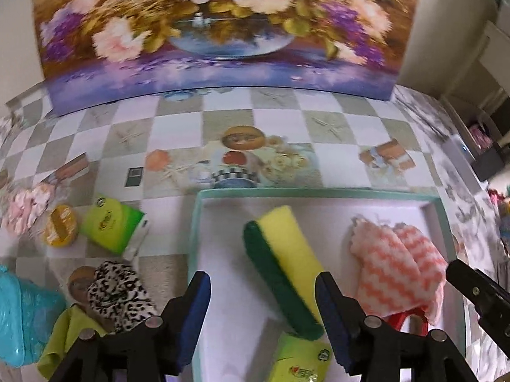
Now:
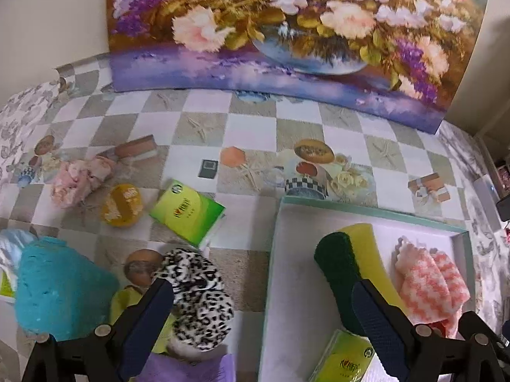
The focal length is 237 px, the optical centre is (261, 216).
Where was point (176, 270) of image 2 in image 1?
[104, 283]
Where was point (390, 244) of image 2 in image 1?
[341, 226]
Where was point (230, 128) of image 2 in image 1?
[155, 131]
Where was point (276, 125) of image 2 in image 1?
[202, 119]
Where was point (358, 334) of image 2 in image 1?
[309, 335]
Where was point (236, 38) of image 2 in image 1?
[153, 40]
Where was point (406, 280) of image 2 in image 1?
[365, 264]
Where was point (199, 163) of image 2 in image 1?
[125, 173]
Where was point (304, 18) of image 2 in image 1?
[218, 4]
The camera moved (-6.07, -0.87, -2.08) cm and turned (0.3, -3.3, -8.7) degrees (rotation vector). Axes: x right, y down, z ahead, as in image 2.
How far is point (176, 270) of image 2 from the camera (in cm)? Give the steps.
Same point in image 1: (104, 283)
Lens distortion: too large to triangulate
Depth ≈ 19.8 cm
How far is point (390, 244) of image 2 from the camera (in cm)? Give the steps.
Same point in image 1: (341, 226)
Lens distortion: too large to triangulate
Depth ≈ 25.7 cm
